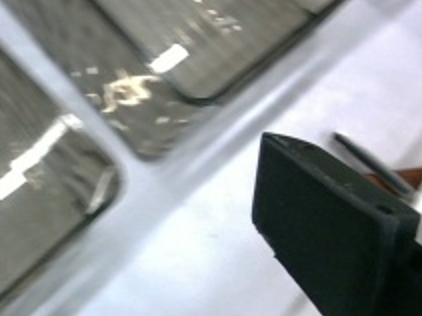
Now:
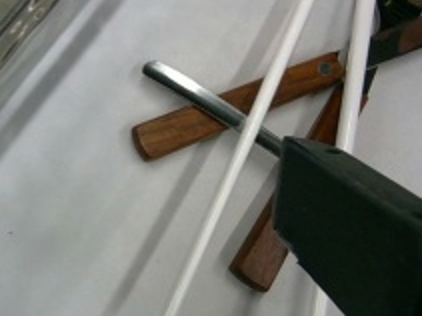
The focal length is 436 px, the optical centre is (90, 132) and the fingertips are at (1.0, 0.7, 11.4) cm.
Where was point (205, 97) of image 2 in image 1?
[385, 168]
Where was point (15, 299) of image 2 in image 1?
[209, 289]
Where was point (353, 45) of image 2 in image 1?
out of view
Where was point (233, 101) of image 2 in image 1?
[405, 177]
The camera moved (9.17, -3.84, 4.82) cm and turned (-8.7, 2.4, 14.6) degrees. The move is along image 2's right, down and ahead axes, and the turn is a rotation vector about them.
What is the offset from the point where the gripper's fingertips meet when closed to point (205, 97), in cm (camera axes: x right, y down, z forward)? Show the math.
Same point in image 1: (385, 168)
Lens distortion: small
With the camera's turn undone = (385, 168) rotated by (8.7, -2.4, -14.6) degrees = (354, 30)
Disparity in x = 354 - 205 = 149 px
Pixels from centre = 354 - 90 = 264 px
Depth = (focal length * move right - pixels from centre * move ahead) / disparity = (436 * 9.17 - 264 * 4.82) / 149 = (3998.12 - 1272.48) / 149 = 2725.64 / 149 = 18.3 cm
Right of the camera = (x - centre x) * depth / focal length = (205 - 90) * 18.3 / 436 = 4.8 cm
Down from the camera = (y - centre y) * depth / focal length = (97 - 132) * 18.3 / 436 = -1.5 cm
Offset = (right, down, depth) - fingertips = (4.8, -1.5, 18.3) - (1.0, 0.7, 11.4) = (3.8, -2.2, 6.9) cm
Between the fingers? no
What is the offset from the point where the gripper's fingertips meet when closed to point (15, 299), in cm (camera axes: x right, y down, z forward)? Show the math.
Same point in image 1: (209, 289)
Lens distortion: small
With the camera's turn undone = (209, 289) rotated by (8.7, -2.4, -14.6) degrees = (212, 186)
Disparity in x = 212 - 15 = 197 px
Pixels from centre = 212 - 90 = 122 px
Depth = (focal length * move right - pixels from centre * move ahead) / disparity = (436 * 9.17 - 122 * 4.82) / 197 = (3998.12 - 588.04) / 197 = 3410.08 / 197 = 17.3 cm
Right of the camera = (x - centre x) * depth / focal length = (15 - 90) * 17.3 / 436 = -3.0 cm
Down from the camera = (y - centre y) * depth / focal length = (299 - 132) * 17.3 / 436 = 6.6 cm
Offset = (right, down, depth) - fingertips = (-3.0, 6.6, 17.3) - (1.0, 0.7, 11.4) = (-4.0, 5.9, 5.9) cm
Between the fingers? no
